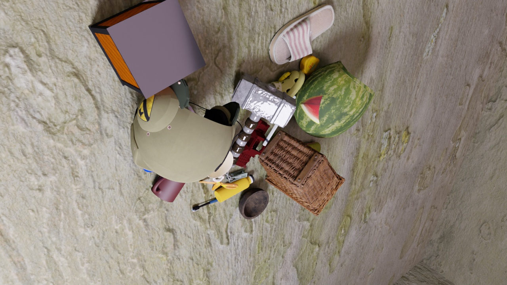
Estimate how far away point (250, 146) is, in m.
1.140
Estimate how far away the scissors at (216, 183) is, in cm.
114.5
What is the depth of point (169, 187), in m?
0.976
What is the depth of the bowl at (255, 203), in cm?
130.7
